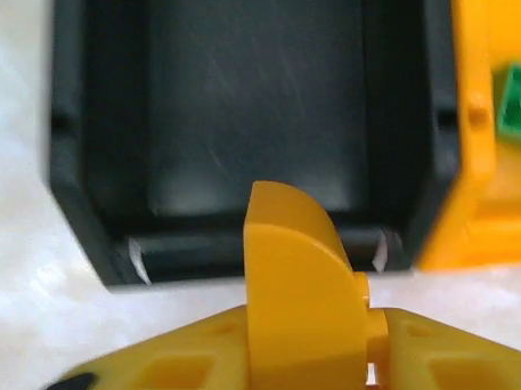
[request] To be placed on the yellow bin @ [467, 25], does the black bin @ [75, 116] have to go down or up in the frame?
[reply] up
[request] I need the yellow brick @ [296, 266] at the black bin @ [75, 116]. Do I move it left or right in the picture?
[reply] left
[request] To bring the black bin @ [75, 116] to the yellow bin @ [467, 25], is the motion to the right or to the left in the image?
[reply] right
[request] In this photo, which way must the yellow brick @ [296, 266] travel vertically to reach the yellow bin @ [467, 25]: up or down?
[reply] up
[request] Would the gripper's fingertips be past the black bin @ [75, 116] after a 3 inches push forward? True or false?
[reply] true
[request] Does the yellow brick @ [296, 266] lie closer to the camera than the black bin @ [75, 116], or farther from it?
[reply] closer
